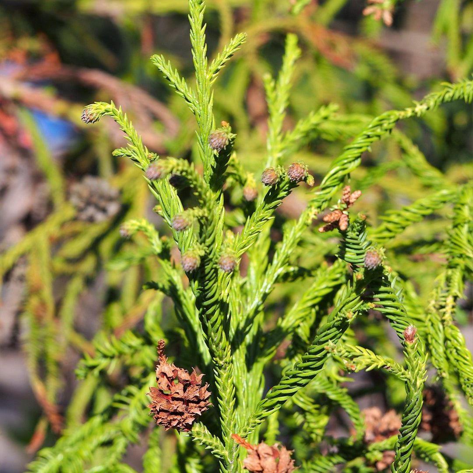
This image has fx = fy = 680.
What distance separates the dried brown cone at (177, 395) from the camera (mm)? -> It's 213 millimeters away.
From the camera's point of view, is point (325, 405) or point (179, 378) farther away? -> It would be point (325, 405).
Point (465, 258) and point (363, 356): which one is nearer to the camera? -> Point (363, 356) is nearer the lens.
Along the viewing direction, how far away is the immature green cone at (220, 137) (mm)? -> Roughly 201 millimeters.
